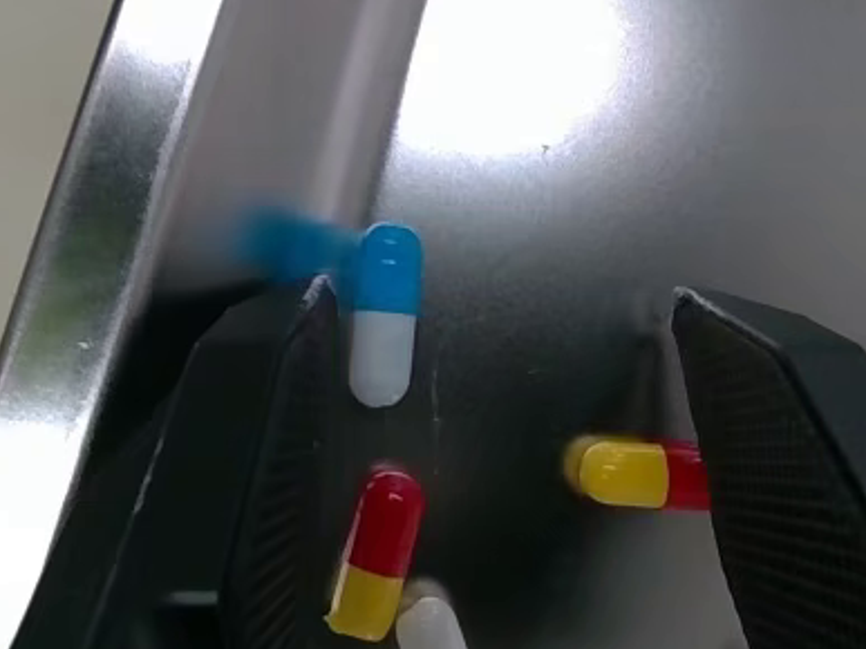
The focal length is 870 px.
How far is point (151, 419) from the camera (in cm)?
7.7
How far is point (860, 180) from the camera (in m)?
0.117
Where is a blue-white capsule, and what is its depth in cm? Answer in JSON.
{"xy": [379, 309], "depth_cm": 10.1}
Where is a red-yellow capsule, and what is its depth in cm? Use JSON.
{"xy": [370, 551], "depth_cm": 9.7}
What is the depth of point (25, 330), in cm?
7.4
